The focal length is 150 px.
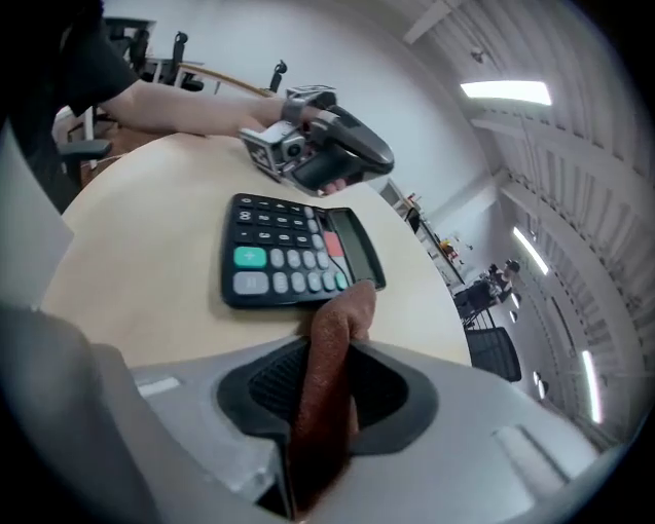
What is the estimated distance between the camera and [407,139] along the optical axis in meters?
2.175

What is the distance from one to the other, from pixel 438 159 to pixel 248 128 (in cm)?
362.4

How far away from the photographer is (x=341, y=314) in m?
0.094

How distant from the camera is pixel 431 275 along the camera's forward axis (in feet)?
1.739

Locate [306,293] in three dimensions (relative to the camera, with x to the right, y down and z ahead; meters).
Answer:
(-0.016, 0.024, 0.118)

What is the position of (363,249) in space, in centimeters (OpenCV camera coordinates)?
(4.1, -1.5, 17.3)

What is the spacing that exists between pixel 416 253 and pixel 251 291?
59.9 cm

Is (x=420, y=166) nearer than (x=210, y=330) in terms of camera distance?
No

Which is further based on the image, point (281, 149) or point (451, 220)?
point (451, 220)

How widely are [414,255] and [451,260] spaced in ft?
5.895

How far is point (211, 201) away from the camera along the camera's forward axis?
0.131 meters

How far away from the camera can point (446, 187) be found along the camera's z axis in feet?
8.739

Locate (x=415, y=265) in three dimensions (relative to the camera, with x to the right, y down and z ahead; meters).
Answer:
(0.286, 0.012, 0.460)

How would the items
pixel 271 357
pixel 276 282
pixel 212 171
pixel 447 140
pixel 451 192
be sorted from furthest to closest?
pixel 451 192
pixel 447 140
pixel 212 171
pixel 276 282
pixel 271 357

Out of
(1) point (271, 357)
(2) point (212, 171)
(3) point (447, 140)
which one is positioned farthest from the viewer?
(3) point (447, 140)

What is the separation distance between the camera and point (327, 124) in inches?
5.96

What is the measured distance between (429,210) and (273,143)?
12.965 feet

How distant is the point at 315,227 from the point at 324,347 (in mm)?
116

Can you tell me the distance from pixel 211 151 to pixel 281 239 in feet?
0.628

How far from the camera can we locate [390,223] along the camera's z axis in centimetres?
51.3

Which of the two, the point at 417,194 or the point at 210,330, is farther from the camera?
the point at 417,194

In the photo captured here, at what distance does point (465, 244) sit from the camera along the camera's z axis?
3.548 metres

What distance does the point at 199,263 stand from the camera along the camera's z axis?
10.0cm
